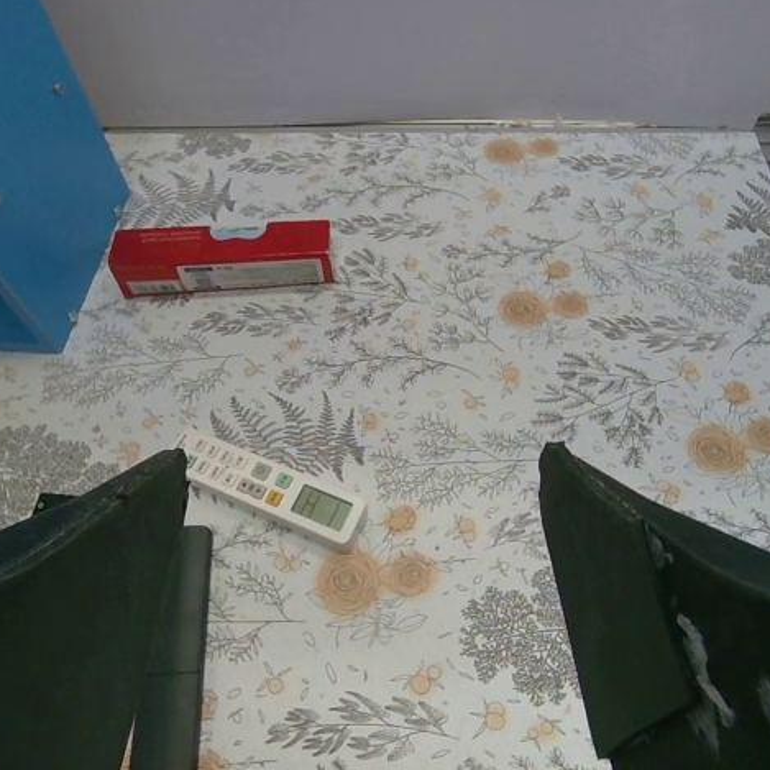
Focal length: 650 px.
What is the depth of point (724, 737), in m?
0.074
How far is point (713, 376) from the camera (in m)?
0.496
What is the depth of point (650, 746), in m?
0.092
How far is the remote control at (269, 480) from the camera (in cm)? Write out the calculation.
Physical span ≈ 3.6 cm
Endpoints: (256, 510), (278, 463)
Span in pixels = √((278 − 256)² + (510 − 463)²) = 52 px
Distance from the camera = focal length × physical span ÷ span in pixels = 650 × 3.6 ÷ 52 = 45.0 cm
